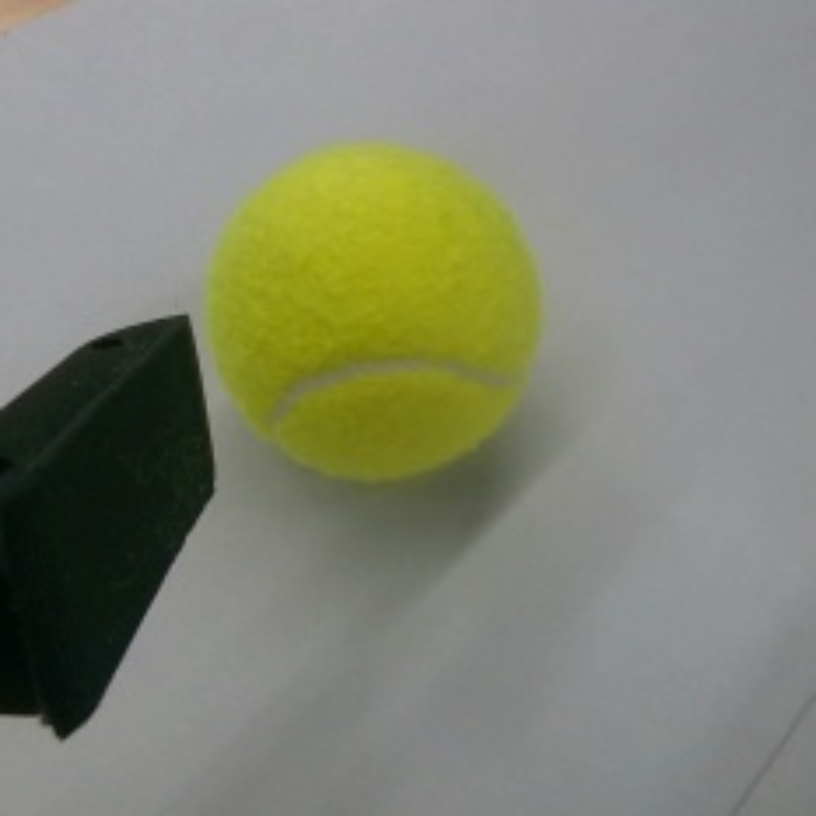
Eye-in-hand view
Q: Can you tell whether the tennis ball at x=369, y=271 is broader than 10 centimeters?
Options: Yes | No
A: No
